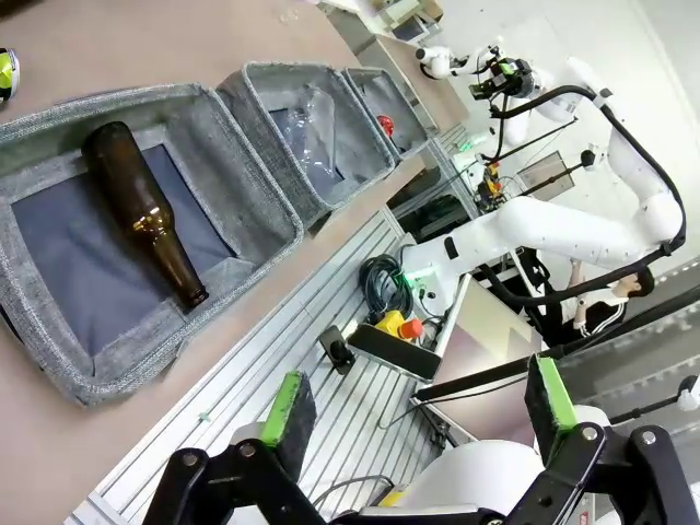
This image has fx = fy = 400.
From this vantage point, how far off is the surface at (499,340) (cm)? Just the number.
Answer: 113.7
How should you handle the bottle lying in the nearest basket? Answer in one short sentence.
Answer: Grip it gently but firmly around the body, since it looks like glass and could break if dropped.
What's the distance from my viewpoint to the surface at (489,27) (cm)? Just the number.
Answer: 280.5
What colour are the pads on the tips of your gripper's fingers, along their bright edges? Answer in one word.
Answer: Green
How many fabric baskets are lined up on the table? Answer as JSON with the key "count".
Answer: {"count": 3}
